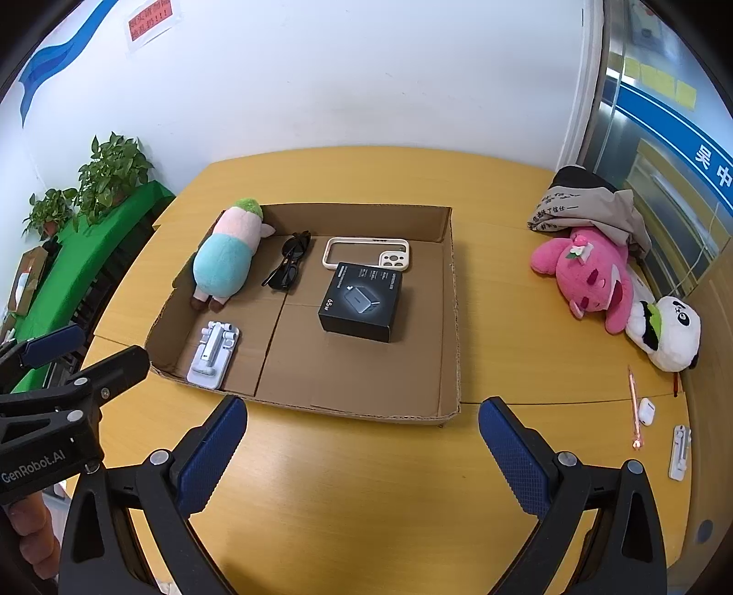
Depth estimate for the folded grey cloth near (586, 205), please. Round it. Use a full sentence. As far as I can tell, the folded grey cloth near (586, 205) is 41 centimetres from the camera.
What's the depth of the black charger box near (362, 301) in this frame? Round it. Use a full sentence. The z-distance from the camera to the black charger box near (362, 301) is 39 centimetres.
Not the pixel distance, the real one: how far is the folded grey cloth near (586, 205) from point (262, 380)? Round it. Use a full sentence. The estimated distance from point (262, 380) to the folded grey cloth near (586, 205) is 67 centimetres.
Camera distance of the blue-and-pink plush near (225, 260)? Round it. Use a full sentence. Seen from the camera, the blue-and-pink plush near (225, 260) lies at a depth of 40 centimetres.
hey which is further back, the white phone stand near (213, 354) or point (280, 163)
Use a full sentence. When the white phone stand near (213, 354) and point (280, 163) are compared by camera distance, the farther is point (280, 163).
